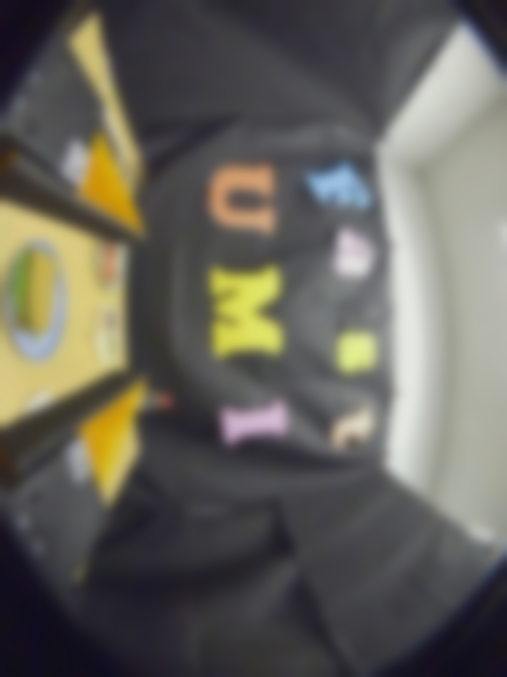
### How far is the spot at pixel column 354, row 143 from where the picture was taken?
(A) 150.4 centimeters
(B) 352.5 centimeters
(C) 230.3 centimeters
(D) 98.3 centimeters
(D) 98.3 centimeters

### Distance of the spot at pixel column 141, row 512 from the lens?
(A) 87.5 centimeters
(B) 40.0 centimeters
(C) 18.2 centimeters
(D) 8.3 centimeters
(A) 87.5 centimeters

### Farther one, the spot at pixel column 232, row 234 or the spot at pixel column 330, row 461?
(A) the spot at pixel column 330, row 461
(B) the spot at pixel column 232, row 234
(A) the spot at pixel column 330, row 461

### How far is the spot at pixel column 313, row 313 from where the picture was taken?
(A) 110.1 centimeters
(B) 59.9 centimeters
(A) 110.1 centimeters

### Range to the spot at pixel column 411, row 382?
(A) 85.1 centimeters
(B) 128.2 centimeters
(B) 128.2 centimeters

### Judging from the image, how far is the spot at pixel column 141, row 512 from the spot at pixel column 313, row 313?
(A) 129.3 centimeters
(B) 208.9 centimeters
(A) 129.3 centimeters

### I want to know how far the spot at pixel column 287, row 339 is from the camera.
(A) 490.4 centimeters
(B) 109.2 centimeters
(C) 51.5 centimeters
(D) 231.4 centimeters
(B) 109.2 centimeters

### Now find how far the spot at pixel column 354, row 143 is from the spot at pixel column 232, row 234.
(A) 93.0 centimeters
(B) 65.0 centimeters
(A) 93.0 centimeters

